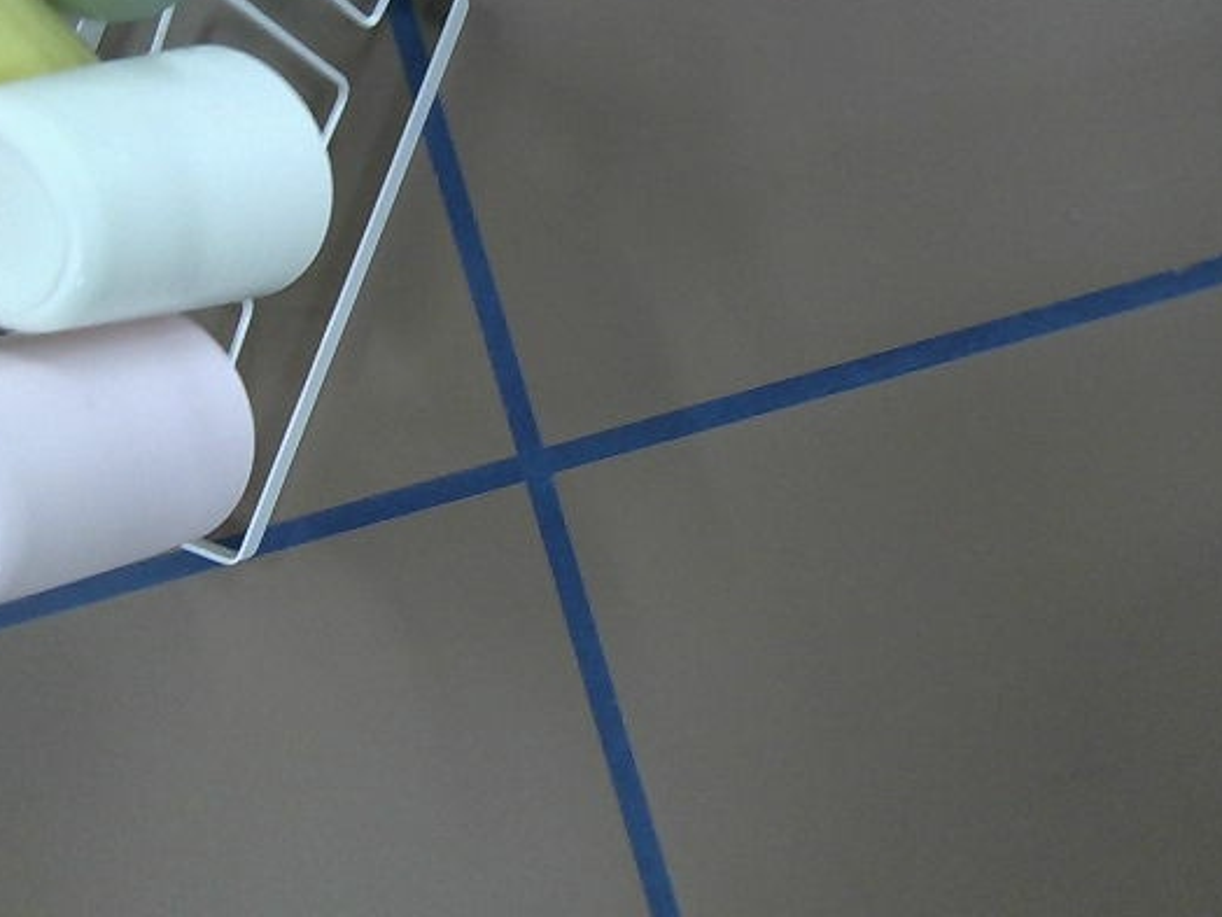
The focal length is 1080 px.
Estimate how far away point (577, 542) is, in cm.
39.0
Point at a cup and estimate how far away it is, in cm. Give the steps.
Location: (12, 467)
Edges: (1, 339), (73, 578)
Span in the image = sqrt((73 - 1)**2 + (578 - 339)**2) = 250 px
Physical span ~ 6.1 cm
Distance = focal length * physical span / span in the image = 1080 * 6.1 / 250 = 26.4 cm
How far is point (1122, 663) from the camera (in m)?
0.371
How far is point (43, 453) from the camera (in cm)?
24.9
